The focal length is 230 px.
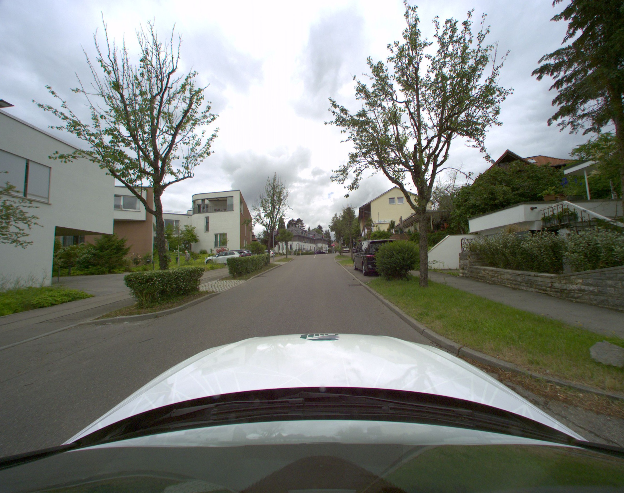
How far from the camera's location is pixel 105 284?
12380 mm

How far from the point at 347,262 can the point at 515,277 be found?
13.4 meters

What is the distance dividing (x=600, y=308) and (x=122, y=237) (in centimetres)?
3512

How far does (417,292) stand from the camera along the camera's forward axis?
245 inches

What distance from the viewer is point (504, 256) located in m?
8.45

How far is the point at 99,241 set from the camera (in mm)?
21266

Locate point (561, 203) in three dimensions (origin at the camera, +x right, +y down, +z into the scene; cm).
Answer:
(976, -164, 930)

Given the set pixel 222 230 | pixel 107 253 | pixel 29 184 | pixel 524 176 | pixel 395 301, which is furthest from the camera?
pixel 222 230

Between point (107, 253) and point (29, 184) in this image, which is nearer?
point (29, 184)

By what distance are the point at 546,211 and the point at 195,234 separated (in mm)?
41796

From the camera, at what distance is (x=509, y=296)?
20.7 feet

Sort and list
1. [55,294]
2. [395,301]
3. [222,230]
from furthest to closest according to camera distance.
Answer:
[222,230] → [55,294] → [395,301]

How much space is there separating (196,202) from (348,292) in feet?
139

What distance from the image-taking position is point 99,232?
1456 cm

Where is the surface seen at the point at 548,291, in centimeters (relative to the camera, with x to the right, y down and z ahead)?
(642, 127, 645)

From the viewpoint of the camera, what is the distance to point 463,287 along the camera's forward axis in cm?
774

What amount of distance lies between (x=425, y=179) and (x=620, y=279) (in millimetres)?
4563

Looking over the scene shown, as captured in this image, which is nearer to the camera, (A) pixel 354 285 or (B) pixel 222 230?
(A) pixel 354 285

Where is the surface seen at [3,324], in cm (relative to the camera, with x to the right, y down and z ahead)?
(-762, 191, 569)

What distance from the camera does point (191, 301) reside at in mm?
7062

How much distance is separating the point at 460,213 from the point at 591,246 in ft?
39.0

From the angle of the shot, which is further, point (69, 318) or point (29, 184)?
point (29, 184)

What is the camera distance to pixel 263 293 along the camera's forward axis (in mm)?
8296
